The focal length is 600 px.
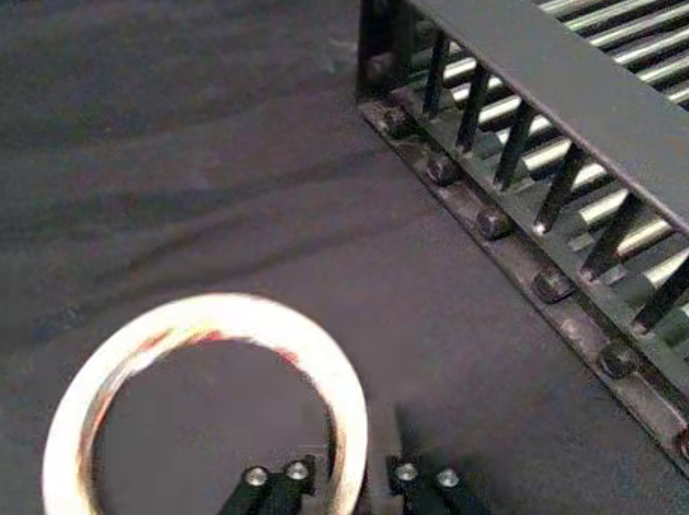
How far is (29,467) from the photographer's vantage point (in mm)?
176

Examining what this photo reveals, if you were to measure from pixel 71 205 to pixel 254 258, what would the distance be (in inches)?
3.24

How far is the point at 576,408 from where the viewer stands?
0.19 meters

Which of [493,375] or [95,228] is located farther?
[95,228]

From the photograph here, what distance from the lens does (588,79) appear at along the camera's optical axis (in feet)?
0.50

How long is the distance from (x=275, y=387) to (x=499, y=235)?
100mm

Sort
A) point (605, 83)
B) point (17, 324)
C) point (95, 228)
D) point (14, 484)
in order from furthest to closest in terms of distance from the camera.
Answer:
point (95, 228), point (17, 324), point (14, 484), point (605, 83)

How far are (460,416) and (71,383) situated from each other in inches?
4.98

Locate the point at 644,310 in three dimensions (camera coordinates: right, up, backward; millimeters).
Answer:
(90, -16, -180)

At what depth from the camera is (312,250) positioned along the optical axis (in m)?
0.23

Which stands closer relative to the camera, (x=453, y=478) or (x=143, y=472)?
(x=453, y=478)

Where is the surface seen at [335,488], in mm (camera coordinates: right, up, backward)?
(-3, -67, -173)

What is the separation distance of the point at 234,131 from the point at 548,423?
0.581ft

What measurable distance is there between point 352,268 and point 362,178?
4.7 cm

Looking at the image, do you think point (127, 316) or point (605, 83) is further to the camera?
point (127, 316)

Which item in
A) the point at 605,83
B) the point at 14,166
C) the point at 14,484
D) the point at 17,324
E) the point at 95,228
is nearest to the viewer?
the point at 605,83

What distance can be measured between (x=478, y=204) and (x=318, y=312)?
0.08 meters

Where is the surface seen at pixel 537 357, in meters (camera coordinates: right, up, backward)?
(0.065, -0.034, -0.202)

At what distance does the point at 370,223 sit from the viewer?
236 mm

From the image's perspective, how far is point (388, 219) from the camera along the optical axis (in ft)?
0.78

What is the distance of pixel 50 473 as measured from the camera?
6.69 inches

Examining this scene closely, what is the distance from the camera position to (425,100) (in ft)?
0.79

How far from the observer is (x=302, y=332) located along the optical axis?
0.651 ft
